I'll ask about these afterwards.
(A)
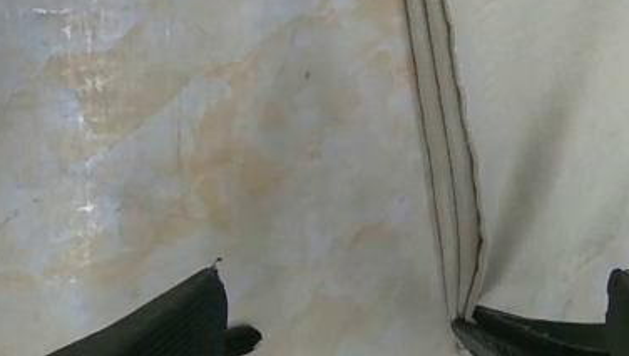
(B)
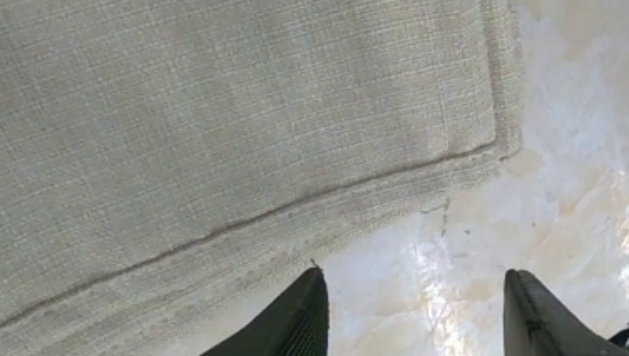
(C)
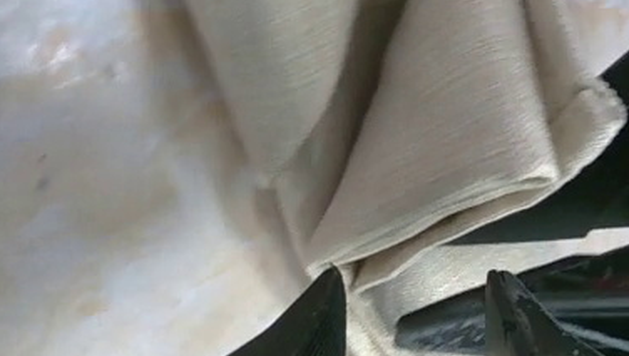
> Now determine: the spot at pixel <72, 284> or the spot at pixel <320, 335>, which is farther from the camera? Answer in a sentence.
The spot at pixel <72, 284> lies farther out.
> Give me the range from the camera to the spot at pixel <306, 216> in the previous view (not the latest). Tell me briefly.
Estimated at 18.8 cm.
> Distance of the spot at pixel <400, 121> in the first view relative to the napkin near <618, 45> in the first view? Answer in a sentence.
It comes to 18.6 cm.
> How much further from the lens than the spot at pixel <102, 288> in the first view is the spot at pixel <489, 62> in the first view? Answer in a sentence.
That's about 10.1 cm.
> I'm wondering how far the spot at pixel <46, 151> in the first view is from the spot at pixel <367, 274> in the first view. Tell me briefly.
14.4 cm
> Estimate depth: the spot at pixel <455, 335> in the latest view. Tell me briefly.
Around 17.2 cm.
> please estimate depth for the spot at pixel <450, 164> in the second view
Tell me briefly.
About 19.9 cm.
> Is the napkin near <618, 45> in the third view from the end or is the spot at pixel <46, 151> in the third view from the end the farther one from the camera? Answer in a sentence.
The napkin near <618, 45> in the third view from the end is more distant.
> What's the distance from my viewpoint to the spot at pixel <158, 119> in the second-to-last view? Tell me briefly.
Roughly 16.5 cm.
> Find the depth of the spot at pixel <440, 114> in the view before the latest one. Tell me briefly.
Close to 19.2 cm.
